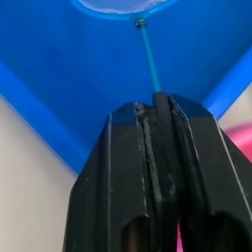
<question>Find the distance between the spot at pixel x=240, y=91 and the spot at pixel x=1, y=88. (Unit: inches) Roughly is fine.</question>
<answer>4</answer>
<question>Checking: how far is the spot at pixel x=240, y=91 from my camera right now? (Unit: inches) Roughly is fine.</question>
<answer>6</answer>
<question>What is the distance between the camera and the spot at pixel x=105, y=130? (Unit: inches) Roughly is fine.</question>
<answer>3</answer>
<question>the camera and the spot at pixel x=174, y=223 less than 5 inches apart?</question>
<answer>yes</answer>
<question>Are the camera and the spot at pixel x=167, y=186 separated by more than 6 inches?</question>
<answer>no</answer>
